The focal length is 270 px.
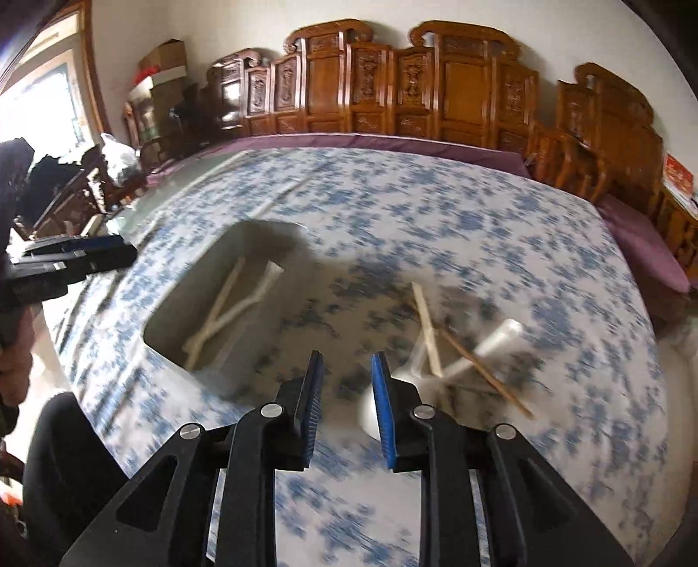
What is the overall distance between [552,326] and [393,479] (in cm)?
23.9

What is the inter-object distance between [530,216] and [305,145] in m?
1.029

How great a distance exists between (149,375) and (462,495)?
326 mm

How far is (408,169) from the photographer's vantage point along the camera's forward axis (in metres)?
0.532

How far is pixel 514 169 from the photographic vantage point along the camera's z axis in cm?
79.8

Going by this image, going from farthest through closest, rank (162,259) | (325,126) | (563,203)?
(325,126), (563,203), (162,259)

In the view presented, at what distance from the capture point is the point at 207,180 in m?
0.628

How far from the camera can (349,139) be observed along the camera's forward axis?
3.541ft

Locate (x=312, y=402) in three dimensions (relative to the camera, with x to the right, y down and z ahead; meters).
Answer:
(-0.012, 0.037, 0.085)

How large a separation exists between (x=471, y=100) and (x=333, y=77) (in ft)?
2.284

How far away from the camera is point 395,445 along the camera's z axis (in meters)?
0.067

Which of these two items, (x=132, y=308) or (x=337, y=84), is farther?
(x=337, y=84)

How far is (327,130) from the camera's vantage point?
1.233m

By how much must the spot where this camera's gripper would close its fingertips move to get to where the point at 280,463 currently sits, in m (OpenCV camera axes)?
(-0.020, 0.012, -0.065)

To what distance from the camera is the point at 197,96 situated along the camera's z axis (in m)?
1.356

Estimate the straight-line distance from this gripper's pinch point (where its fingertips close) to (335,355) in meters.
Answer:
0.124

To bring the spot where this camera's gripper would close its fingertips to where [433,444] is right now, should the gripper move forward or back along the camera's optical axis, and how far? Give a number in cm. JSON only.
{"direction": "back", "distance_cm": 6.7}

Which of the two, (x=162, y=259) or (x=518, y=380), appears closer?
(x=518, y=380)

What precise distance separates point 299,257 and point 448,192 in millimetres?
327

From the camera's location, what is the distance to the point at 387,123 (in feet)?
3.603

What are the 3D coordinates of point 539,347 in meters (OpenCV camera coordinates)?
(0.205, 0.056, 0.229)

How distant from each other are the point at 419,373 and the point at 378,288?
0.114 metres

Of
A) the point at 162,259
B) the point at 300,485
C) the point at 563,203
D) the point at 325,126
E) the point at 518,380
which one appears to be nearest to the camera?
the point at 300,485

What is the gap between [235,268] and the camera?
34.2 centimetres

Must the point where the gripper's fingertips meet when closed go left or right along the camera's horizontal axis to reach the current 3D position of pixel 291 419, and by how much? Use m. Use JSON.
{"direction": "left", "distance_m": 0.018}

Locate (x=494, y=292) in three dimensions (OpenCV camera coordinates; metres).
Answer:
(0.174, -0.003, 0.286)

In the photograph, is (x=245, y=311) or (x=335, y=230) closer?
(x=245, y=311)
